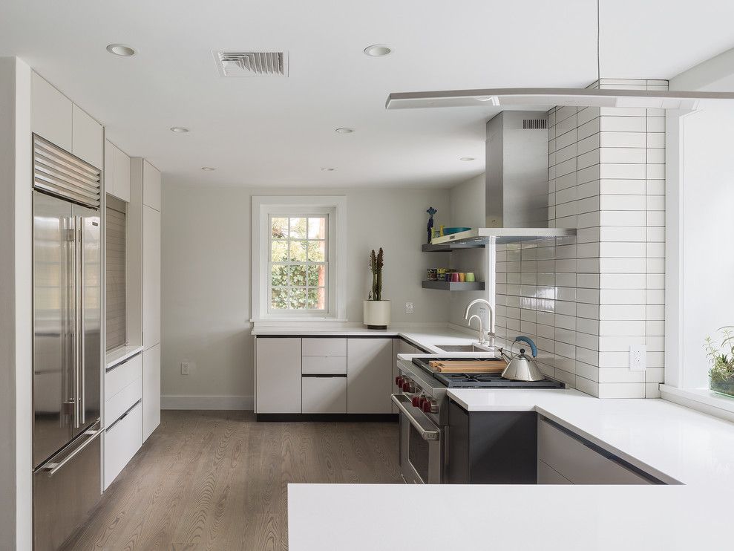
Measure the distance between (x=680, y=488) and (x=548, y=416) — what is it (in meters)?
0.81

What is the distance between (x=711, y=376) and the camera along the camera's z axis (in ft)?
7.51

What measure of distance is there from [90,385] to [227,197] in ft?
9.66

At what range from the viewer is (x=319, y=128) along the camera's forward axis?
11.0 feet

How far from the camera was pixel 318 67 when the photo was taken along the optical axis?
237cm

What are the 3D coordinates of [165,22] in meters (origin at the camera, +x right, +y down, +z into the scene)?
(-0.70, -0.88, 1.94)

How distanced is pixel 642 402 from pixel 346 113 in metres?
2.03

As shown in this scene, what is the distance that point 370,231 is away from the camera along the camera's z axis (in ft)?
18.7

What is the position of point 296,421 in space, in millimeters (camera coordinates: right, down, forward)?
(-659, 1362, 5222)

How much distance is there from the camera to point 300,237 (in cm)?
580

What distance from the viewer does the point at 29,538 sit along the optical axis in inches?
92.5

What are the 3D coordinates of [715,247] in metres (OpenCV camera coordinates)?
(1.50, -0.12, 2.40)

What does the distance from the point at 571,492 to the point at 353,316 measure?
440cm

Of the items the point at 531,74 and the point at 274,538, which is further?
the point at 274,538

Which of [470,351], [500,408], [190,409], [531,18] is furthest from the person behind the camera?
[190,409]

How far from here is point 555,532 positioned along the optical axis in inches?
44.0

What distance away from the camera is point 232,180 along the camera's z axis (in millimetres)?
5222

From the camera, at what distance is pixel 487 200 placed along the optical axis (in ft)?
10.4

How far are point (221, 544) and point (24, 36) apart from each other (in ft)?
7.99

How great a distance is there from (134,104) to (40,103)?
517mm

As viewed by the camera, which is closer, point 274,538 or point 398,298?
point 274,538

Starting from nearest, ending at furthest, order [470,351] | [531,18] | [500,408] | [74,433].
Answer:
[531,18]
[500,408]
[74,433]
[470,351]
